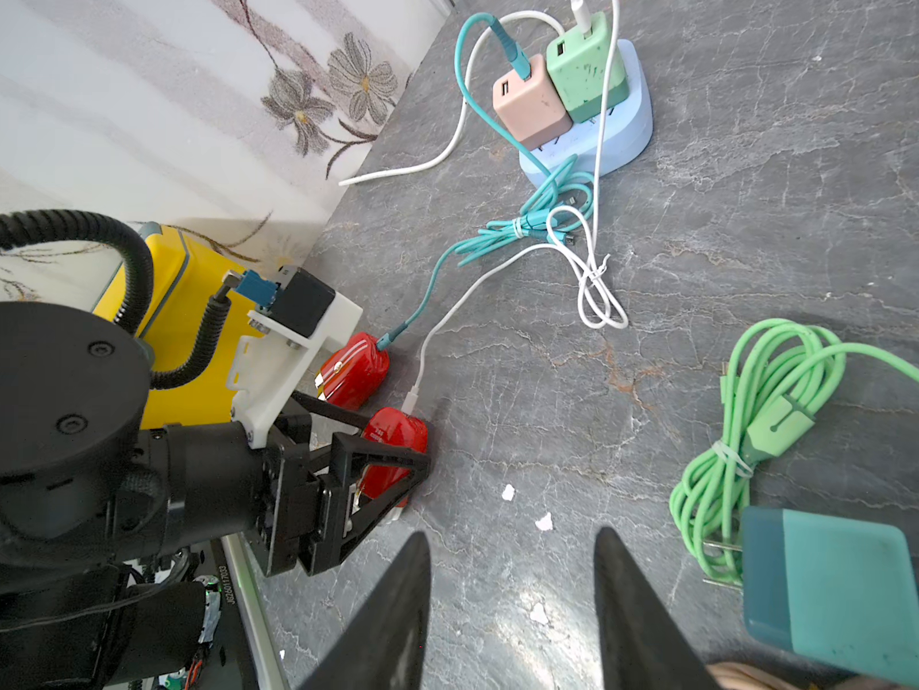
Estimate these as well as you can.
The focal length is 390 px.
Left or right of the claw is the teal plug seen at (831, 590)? Right
